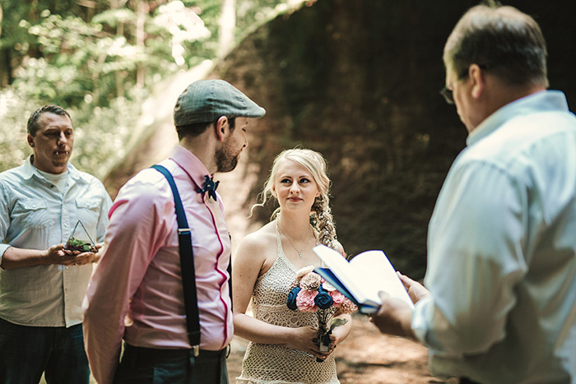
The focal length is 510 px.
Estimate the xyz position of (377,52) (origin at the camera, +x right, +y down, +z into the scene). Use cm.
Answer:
(159, -250, 916)

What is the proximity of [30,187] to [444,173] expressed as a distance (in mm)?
7206

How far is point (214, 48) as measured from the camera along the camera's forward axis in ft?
52.7

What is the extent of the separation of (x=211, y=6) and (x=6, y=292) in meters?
14.4

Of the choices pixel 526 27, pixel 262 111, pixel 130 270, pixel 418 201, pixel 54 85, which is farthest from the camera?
pixel 54 85

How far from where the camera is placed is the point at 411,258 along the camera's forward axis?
28.1 feet

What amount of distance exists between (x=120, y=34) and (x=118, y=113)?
3730 mm

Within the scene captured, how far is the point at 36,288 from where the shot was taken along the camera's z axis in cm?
306

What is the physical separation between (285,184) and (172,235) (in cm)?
123

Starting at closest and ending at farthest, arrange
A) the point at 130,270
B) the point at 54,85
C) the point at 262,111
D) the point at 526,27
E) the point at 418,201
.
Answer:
the point at 526,27 → the point at 130,270 → the point at 262,111 → the point at 418,201 → the point at 54,85

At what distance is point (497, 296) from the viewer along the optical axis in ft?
4.46

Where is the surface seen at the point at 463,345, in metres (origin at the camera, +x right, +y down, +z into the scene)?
(0.48, 0.42, 1.42)

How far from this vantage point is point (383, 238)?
8867 millimetres

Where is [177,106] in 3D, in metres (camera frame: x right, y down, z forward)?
(-0.47, -0.36, 2.19)

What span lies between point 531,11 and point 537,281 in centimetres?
845

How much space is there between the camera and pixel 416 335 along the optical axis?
151 centimetres

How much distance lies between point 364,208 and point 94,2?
40.8 feet

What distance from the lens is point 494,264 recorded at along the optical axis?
134cm

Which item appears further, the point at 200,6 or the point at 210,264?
the point at 200,6

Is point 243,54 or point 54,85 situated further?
point 54,85

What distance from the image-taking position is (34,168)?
3.25 meters

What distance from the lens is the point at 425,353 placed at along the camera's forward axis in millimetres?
6160

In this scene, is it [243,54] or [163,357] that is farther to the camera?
[243,54]
